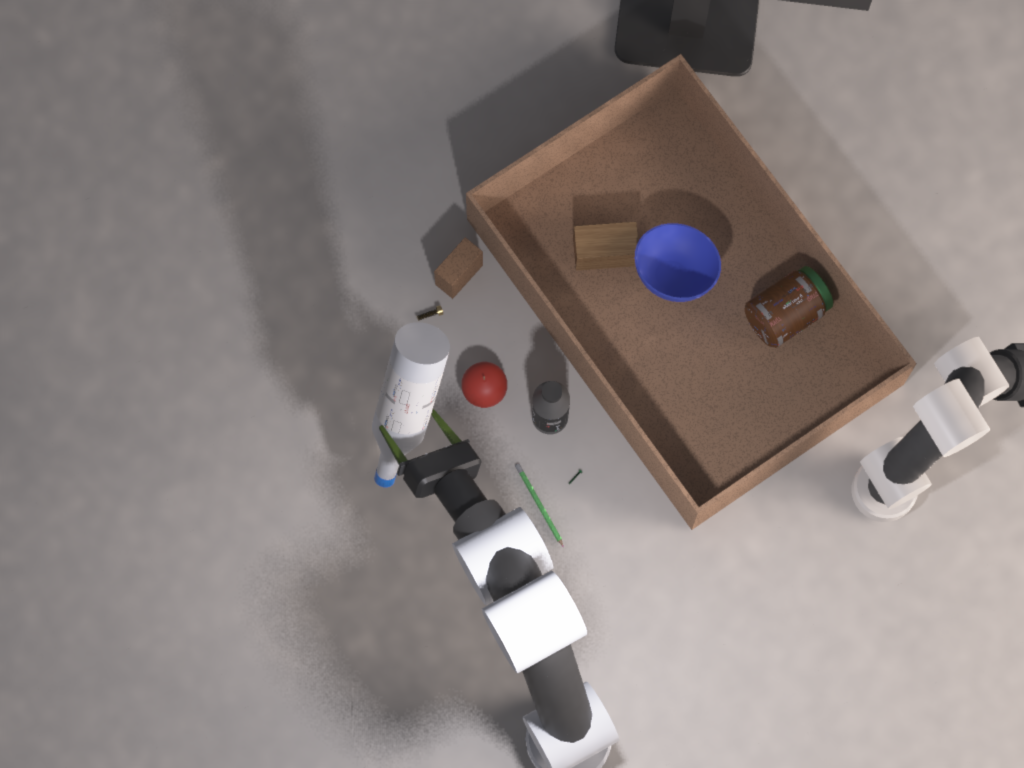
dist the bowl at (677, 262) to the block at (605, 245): 0.12 m
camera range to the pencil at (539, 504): 3.60 m
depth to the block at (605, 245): 3.65 m
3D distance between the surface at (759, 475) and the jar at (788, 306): 0.27 m
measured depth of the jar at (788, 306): 3.60 m
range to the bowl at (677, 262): 3.67 m
